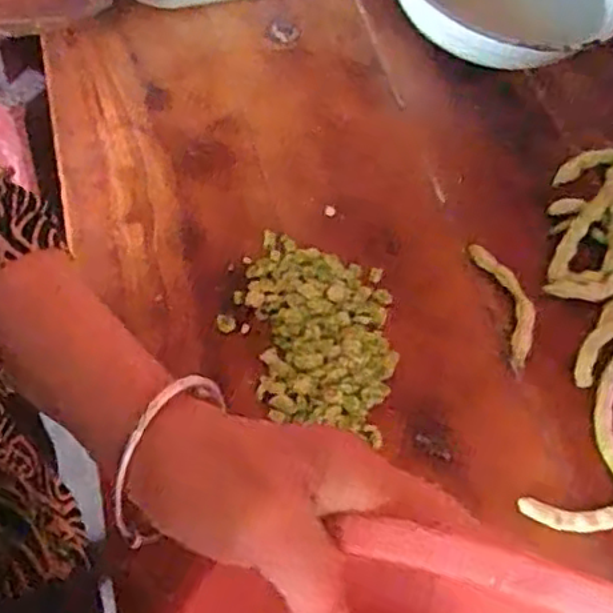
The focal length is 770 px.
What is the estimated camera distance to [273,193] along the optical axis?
30.03 inches

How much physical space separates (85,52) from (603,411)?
2.020 feet

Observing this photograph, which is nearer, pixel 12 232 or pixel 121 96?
pixel 12 232

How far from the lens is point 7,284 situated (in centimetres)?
32.1

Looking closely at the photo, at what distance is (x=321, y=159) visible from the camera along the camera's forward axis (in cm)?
78.6

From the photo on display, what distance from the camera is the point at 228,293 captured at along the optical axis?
69.3cm

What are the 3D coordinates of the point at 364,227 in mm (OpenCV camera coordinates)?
(56, -79, 764)

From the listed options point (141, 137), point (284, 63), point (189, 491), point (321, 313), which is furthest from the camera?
point (284, 63)

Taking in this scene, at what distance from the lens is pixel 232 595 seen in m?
0.37

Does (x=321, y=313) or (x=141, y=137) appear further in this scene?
(x=141, y=137)

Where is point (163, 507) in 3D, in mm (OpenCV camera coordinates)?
(-52, 72, 283)

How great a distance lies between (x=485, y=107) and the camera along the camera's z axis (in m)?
0.90

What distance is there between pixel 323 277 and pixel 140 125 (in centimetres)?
25.4

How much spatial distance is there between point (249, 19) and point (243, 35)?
0.080ft

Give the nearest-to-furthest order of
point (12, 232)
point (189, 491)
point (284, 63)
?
1. point (189, 491)
2. point (12, 232)
3. point (284, 63)

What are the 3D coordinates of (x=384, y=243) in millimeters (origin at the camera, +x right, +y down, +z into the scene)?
(75, -63, 759)

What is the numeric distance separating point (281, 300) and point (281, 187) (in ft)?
0.46

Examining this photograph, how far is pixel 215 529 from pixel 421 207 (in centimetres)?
54.6

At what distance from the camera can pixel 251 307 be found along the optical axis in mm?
689

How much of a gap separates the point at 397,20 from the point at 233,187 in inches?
13.00

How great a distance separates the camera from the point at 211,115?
800mm

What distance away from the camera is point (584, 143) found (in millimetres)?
882

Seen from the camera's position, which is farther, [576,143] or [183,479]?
[576,143]
